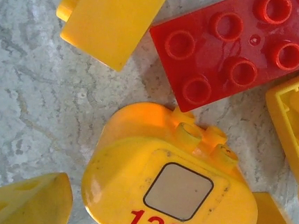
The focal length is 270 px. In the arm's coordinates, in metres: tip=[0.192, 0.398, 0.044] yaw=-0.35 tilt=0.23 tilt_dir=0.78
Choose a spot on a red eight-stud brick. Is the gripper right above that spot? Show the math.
Red eight-stud brick: pixel (255, 33)
Going straight down, the gripper lands at: (186, 184)
Error right in the image ≈ 0.024 m
Error up in the image ≈ 0.050 m
Image right, in the arm's axes = (cos(yaw), sin(yaw)) = (cos(-0.35), sin(-0.35)) = (0.939, -0.343)
Image up, in the arm's axes = (-sin(yaw), cos(yaw)) = (0.343, 0.939)
Move = error right · image right + error up · image up = 0.024 · (0.939, -0.343) + 0.050 · (0.343, 0.939) = (0.040, 0.039) m
Goal = tip + move = (0.192, 0.398) + (0.040, 0.039) = (0.232, 0.437) m
Distance to move = √(0.040² + 0.039²) = 0.056 m
Lined up (within 0.02 m)? 0.056 ≥ 0.02, so no
